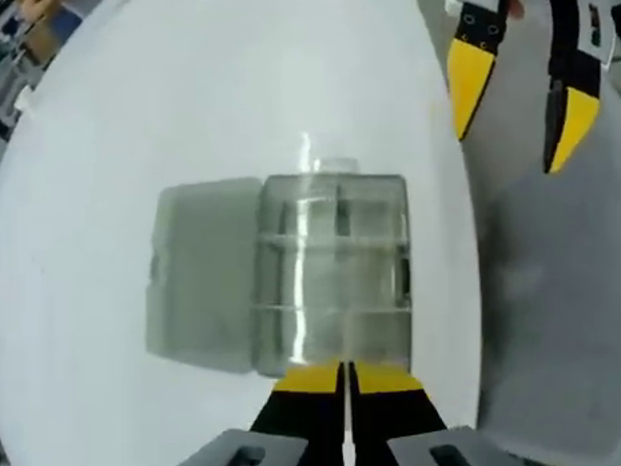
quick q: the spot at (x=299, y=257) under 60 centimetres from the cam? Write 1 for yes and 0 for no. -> 1
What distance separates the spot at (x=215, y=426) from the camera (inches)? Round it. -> Around 9 inches.
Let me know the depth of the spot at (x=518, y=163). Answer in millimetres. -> Depth: 220 millimetres.
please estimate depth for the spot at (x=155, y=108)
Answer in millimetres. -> The depth is 337 millimetres.
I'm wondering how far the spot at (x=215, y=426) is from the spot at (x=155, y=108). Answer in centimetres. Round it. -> Just about 40 centimetres.
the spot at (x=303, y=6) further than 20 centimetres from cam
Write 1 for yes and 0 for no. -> 1
